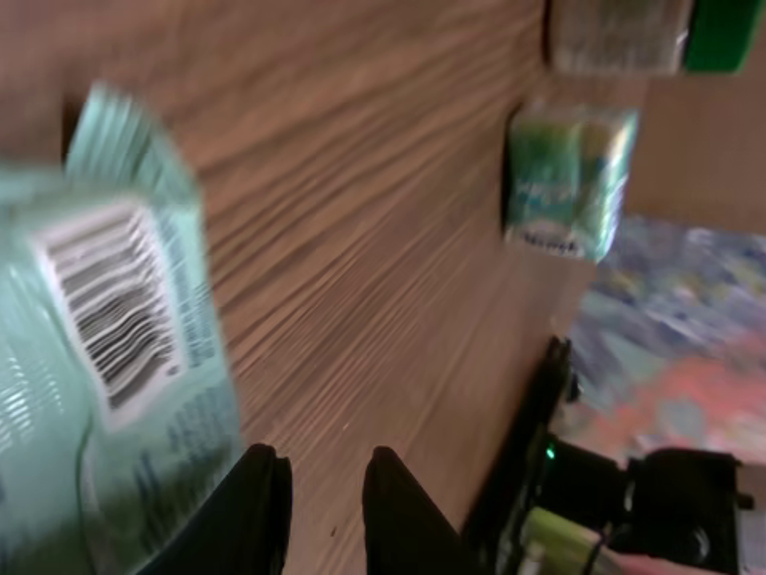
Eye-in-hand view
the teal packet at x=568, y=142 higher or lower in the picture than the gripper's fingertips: higher
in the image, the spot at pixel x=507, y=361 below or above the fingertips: above
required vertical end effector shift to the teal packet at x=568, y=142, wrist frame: up by 2.9cm
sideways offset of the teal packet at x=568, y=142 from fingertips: right by 11.5cm
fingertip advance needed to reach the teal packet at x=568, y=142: 16.9cm
